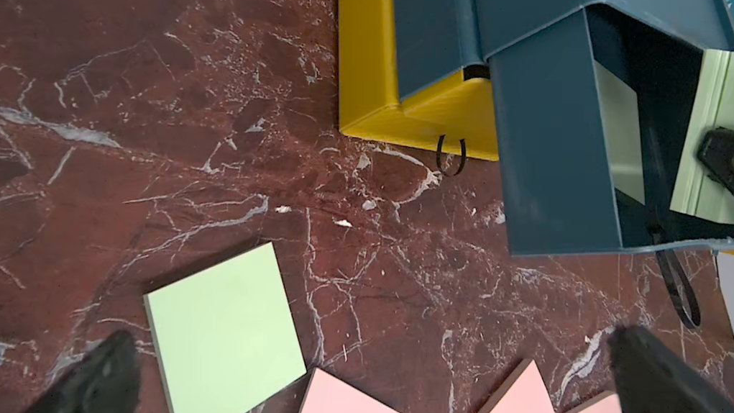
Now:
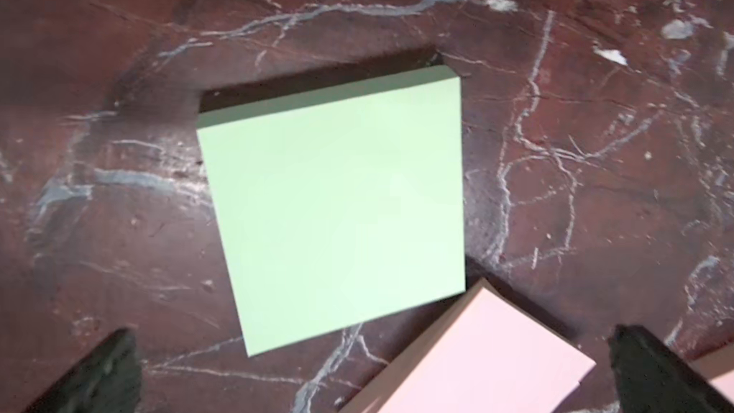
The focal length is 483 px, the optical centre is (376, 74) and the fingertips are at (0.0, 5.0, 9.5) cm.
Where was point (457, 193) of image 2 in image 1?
[288, 316]
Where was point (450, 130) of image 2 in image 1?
[275, 277]
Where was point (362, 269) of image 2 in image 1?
[243, 370]
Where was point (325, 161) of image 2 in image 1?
[213, 302]
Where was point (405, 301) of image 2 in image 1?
[272, 390]
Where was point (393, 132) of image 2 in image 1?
[246, 280]
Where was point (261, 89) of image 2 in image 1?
[175, 274]
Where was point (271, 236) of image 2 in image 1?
[190, 356]
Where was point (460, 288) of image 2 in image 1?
[305, 372]
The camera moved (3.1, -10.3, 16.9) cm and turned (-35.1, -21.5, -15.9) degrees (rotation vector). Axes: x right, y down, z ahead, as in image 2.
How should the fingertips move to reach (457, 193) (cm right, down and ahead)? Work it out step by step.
In image 1: (288, 316)
Lens distortion: small, but non-square pixels can throw off triangulation
Depth: about 16.1 cm
Right of the camera: about 2.7 cm
Down from the camera: about 3.7 cm
Offset = (right, down, depth) - fingertips = (2.7, 3.7, 16.1) - (0.0, 5.0, 9.5) = (2.7, -1.3, 6.6) cm
Would closing now pinch that exact spot? no
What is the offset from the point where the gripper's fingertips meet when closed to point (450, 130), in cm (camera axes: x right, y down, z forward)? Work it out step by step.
In image 1: (275, 277)
Lens distortion: small, but non-square pixels can throw off triangulation
Depth: about 15.2 cm
Right of the camera = (x - centre x) * depth / focal length = (450 - 376) * 15.2 / 483 = 2.3 cm
Down from the camera = (y - centre y) * depth / focal length = (130 - 74) * 15.2 / 483 = 1.8 cm
Offset = (right, down, depth) - fingertips = (2.3, 1.8, 15.2) - (0.0, 5.0, 9.5) = (2.3, -3.2, 5.7) cm
Would closing now pinch that exact spot? no
